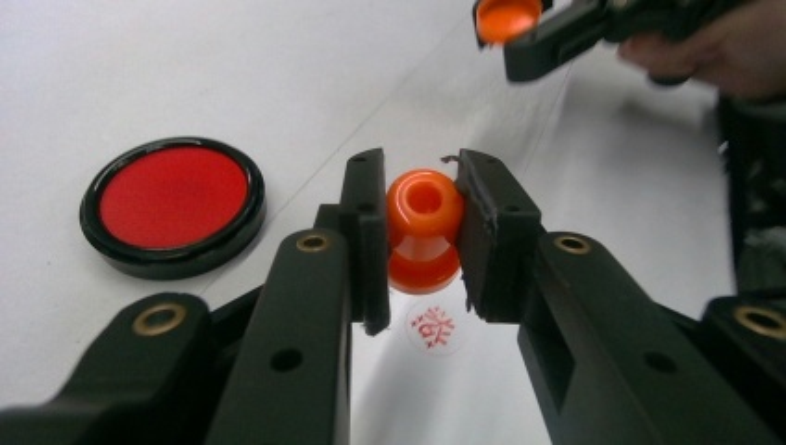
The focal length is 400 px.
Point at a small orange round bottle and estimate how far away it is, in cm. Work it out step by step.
Position in the image: (423, 197)
Edge pixels: (425, 169), (425, 292)
Apparent size = 292 - 169 = 123 px
Physical size ~ 3.1 cm
Distance = focal length * physical size / apparent size = 400 * 3.1 / 123 = 10.1 cm
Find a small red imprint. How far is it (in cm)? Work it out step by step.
Position in the image: (432, 323)
Edge pixels: (425, 313), (447, 343)
Apparent size = sqrt((447 - 425)**2 + (343 - 313)**2) = 37 px
Physical size ~ 1.4 cm
Distance = focal length * physical size / apparent size = 400 * 1.4 / 37 = 15.1 cm
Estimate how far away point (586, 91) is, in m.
0.28
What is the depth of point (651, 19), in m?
0.16
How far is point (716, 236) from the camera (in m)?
0.21
